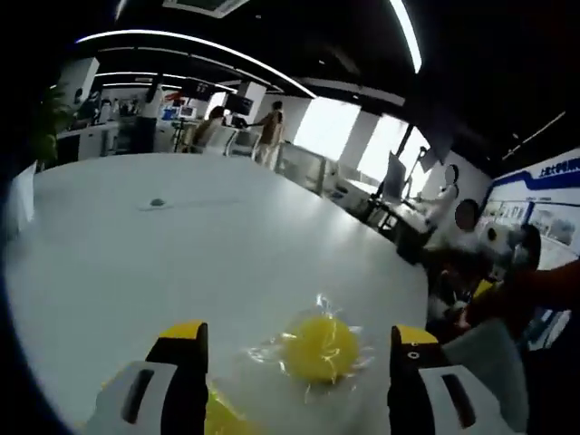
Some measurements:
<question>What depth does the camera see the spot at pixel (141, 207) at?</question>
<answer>Maybe 30.8 centimeters.</answer>
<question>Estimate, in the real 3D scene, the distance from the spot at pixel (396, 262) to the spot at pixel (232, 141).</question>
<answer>My estimate is 254.0 centimeters.</answer>
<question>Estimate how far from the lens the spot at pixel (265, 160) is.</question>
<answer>The camera is 318.6 centimeters from the spot at pixel (265, 160).</answer>
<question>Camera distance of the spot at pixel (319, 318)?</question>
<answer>That's 20.8 centimeters.</answer>
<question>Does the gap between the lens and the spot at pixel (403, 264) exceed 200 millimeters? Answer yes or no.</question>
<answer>Yes.</answer>
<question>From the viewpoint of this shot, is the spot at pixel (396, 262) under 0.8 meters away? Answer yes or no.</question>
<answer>Yes.</answer>
